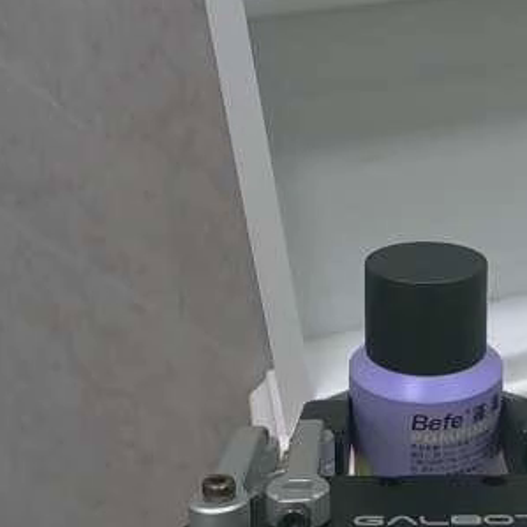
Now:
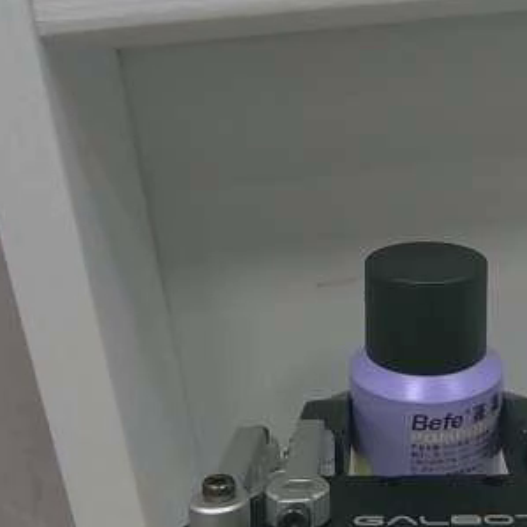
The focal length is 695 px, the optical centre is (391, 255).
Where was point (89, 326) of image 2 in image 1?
[263, 141]
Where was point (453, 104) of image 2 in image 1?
[432, 49]
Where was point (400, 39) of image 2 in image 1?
[399, 10]
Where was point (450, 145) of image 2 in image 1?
[431, 73]
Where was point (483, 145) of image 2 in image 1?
[451, 73]
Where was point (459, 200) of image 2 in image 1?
[437, 107]
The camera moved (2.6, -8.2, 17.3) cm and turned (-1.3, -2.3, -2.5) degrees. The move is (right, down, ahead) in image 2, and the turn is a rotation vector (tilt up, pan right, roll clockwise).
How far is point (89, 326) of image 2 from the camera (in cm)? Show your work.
Same point in image 1: (263, 141)
Lens distortion: small
Corrected for the turn = (263, 141) rotated by (1.3, 2.3, 2.5) degrees = (297, 121)
Shift in x = 297 - 89 = 208 px
Pixels from centre = 297 - 391 = -94 px
Depth = (focal length * move right - pixels from centre * move ahead) / shift = (695 * 2.6 - (-94) * 17.3) / 208 = (1807 - (-1626.2)) / 208 = 3433.2 / 208 = 16.5 cm
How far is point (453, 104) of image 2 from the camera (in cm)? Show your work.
Same point in image 1: (432, 49)
Lens distortion: small
Corrected for the turn = (432, 49) rotated by (1.3, 2.3, 2.5) degrees = (470, 34)
Shift in y = 34 - 104 = -70 px
Pixels from centre = 34 - 255 = -221 px
Depth = (focal length * move down - pixels from centre * move ahead) / shift = (695 * (-8.2) - (-221) * 17.3) / (-70) = (-5699 - (-3823.3)) / (-70) = -1875.7 / (-70) = 26.8 cm
